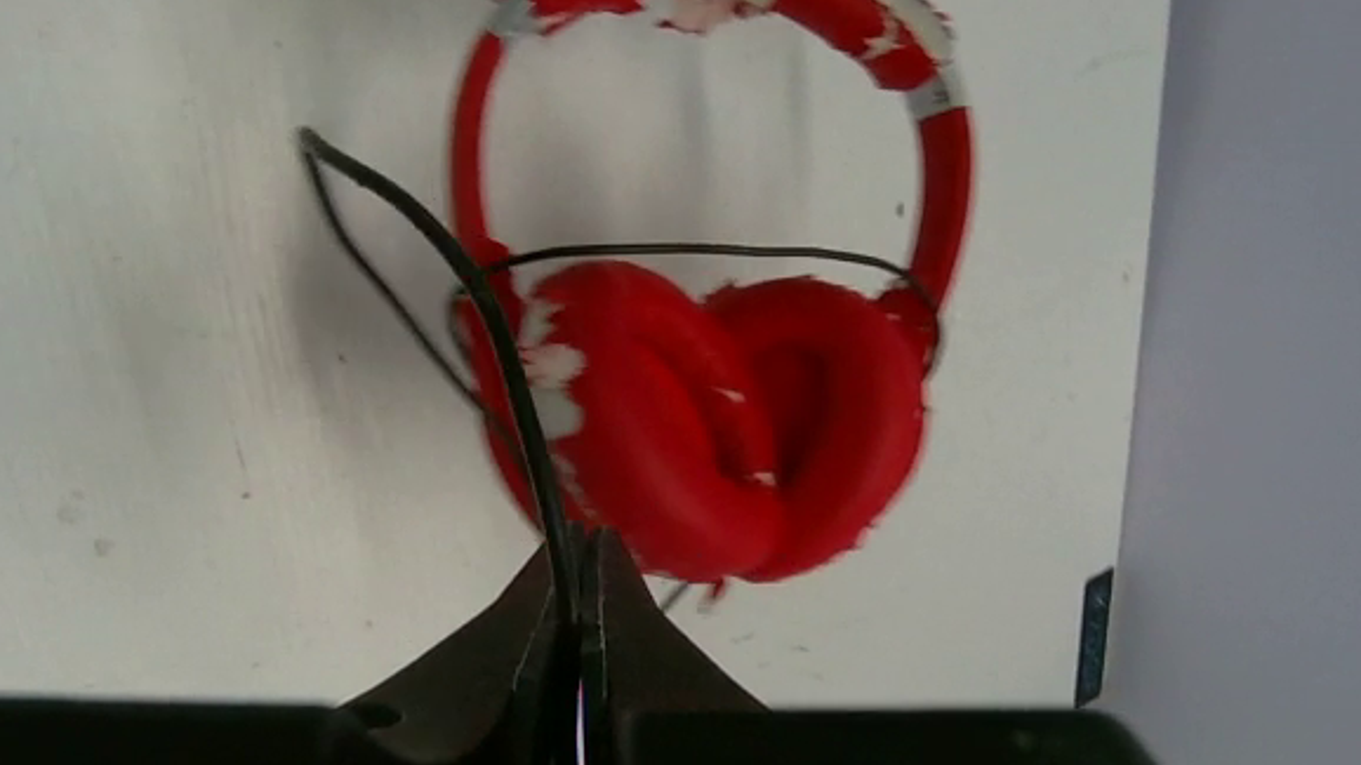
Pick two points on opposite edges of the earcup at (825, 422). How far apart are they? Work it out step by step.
Actual size ≈ 7.9 cm
Opposite edges: (804, 280), (845, 550)
Size in the image = √((845 - 804)² + (550 - 280)²) = 273 px
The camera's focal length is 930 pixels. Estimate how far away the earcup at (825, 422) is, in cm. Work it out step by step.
Depth = focal length · actual size / size in the image = 930 · 7.9 / 273 = 26.9 cm
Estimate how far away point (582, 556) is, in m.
0.126
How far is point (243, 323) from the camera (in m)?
0.315
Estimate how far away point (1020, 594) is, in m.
0.593
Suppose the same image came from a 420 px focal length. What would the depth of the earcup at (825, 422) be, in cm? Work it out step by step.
Depth = focal length · actual size / size in the image = 420 · 7.9 / 273 = 12.2 cm
